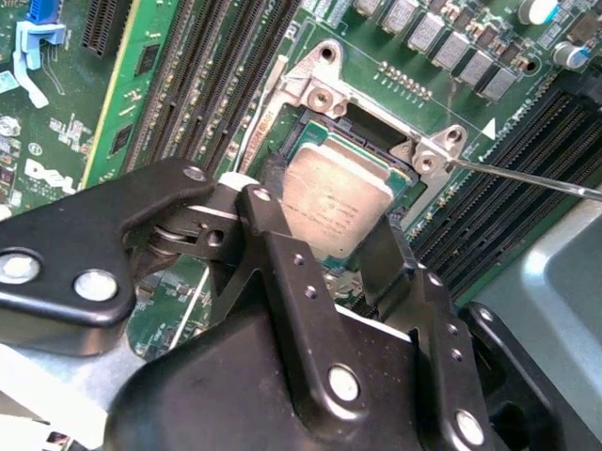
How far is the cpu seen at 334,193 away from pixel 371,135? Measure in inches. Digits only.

1.0

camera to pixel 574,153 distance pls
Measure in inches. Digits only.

5.5

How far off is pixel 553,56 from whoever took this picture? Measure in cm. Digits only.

12.3

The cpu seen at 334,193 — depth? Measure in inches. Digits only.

5.6

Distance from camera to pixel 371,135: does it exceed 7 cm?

Yes.

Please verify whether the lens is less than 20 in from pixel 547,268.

Yes.

